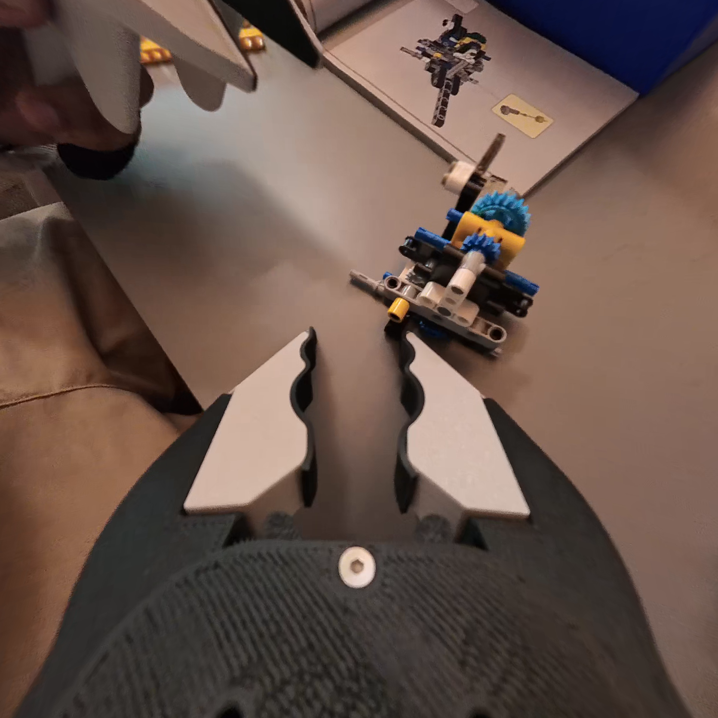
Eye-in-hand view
**Question:** Which is further into the scene, point [76, 471] or point [452, 296]?
**Answer:** point [76, 471]

**Question:** Kindly provide the distance between point [390, 537] and point [671, 665].
**Answer:** roughly 117 mm

**Question:** Would you say point [281, 397] or point [671, 665] is farther from the camera?
**Answer:** point [671, 665]

**Question:** For my depth test, please say which of point [166, 161] and point [49, 4] is the farther object.
**Answer:** point [166, 161]

**Question:** Calculate the distance from point [49, 4] to point [452, 296].
**Answer:** roughly 165 mm

**Question:** what depth is point [390, 537] at
**Answer:** roughly 132 mm

**Question:** Estimate the real-world distance between point [281, 397] and point [166, 161].
**Answer:** roughly 196 mm

